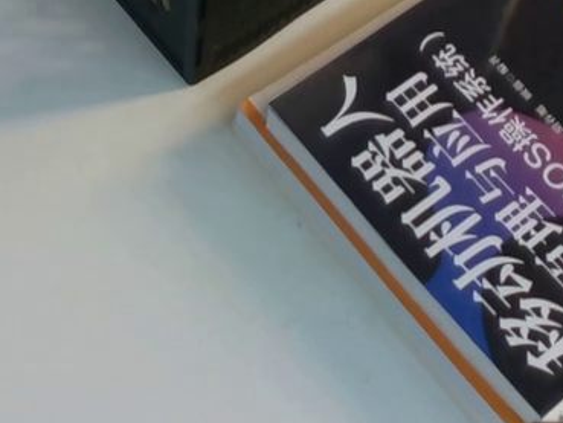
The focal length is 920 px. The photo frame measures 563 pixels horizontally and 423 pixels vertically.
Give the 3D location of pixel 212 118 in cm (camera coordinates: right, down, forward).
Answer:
(-3.4, -4.6, 45.8)

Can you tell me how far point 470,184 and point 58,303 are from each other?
19.1 cm

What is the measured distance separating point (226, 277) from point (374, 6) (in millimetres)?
170

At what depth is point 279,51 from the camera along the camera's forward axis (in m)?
0.476

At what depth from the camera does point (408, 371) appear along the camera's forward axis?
41.6 cm

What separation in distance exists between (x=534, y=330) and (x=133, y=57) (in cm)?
23.4

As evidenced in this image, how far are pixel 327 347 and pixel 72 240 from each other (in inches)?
5.03

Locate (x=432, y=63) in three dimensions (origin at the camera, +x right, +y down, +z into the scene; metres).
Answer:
(0.069, -0.068, 0.434)

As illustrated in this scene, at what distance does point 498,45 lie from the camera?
441mm

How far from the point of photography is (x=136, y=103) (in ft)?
1.500

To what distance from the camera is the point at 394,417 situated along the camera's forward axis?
1.334ft

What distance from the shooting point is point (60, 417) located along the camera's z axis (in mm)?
390

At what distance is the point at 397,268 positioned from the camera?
397mm

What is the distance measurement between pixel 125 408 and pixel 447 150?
0.182m

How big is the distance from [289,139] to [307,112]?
15 mm

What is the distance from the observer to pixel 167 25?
0.441 metres

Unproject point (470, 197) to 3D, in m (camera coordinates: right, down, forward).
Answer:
(0.082, -0.006, 0.409)

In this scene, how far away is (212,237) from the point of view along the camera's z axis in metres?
0.432
